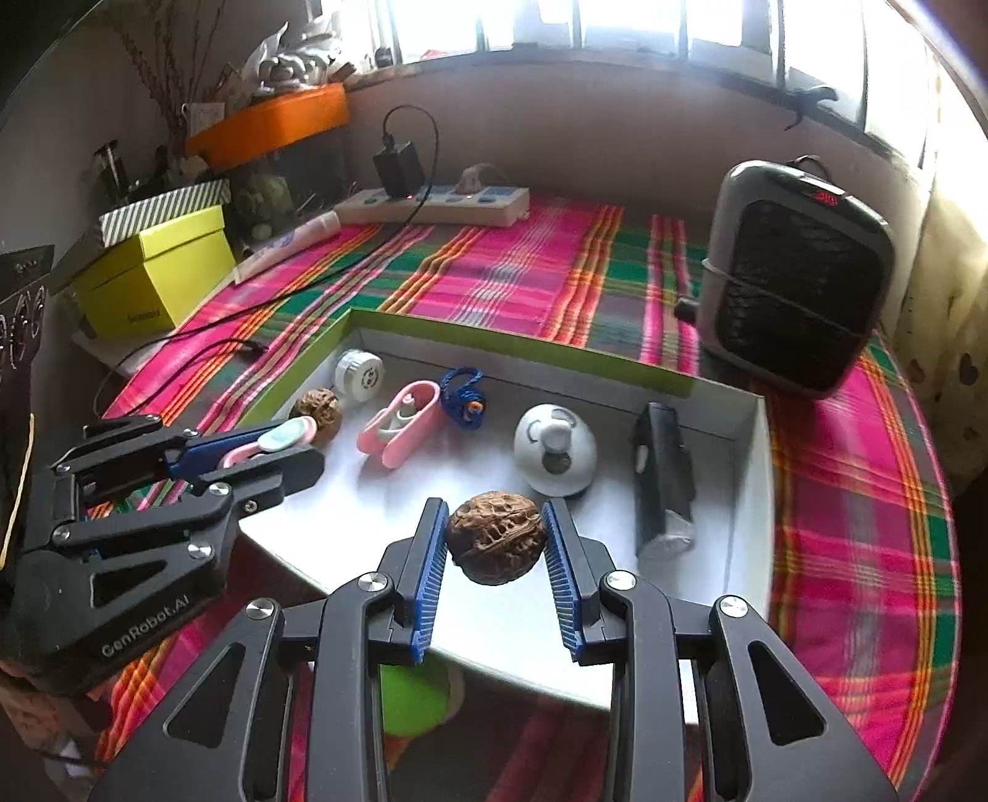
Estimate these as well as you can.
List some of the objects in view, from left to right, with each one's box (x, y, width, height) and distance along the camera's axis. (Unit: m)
white tube: [234, 210, 107, 74], 0.391 m
white shallow box: [241, 311, 533, 397], 0.163 m
white round gadget: [334, 349, 50, 54], 0.197 m
white power strip: [335, 185, 194, 43], 0.356 m
green ball: [380, 654, 71, 84], 0.092 m
blue cord bundle: [440, 368, 47, 62], 0.185 m
white round gadget: [514, 404, 83, 93], 0.159 m

